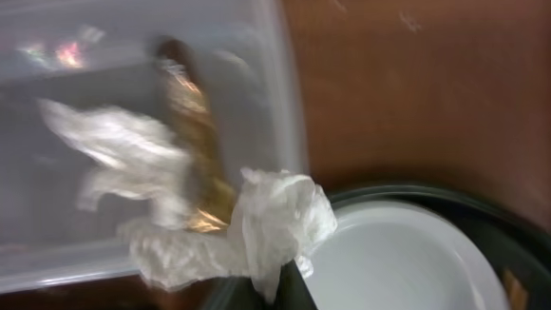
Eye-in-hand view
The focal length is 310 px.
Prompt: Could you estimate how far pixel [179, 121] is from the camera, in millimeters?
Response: 256

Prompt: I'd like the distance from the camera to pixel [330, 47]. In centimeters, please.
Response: 28.7

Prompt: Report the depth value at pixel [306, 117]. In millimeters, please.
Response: 280

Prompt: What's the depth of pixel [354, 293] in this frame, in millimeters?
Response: 258

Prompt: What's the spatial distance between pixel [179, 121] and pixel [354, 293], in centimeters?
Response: 20.6

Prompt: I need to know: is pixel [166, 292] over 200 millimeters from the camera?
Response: yes

